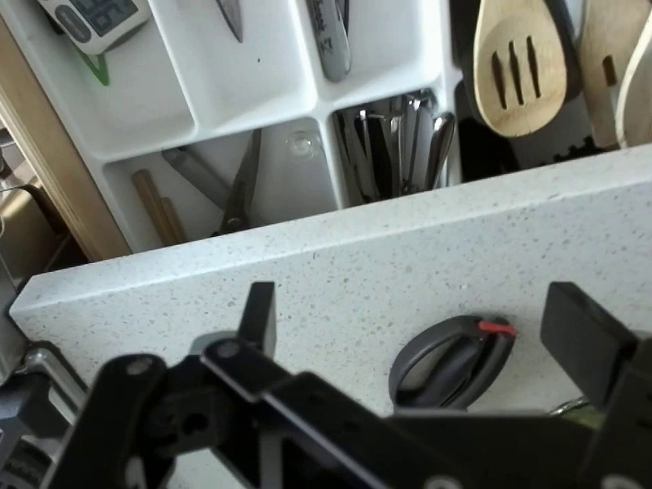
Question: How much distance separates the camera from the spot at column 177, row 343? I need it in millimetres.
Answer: 345 mm

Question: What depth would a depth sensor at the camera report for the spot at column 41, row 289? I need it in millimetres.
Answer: 333 mm

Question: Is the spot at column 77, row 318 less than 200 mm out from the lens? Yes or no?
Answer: no

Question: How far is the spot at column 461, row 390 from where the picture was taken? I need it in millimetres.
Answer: 356 mm

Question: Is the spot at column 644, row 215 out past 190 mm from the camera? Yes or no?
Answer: yes

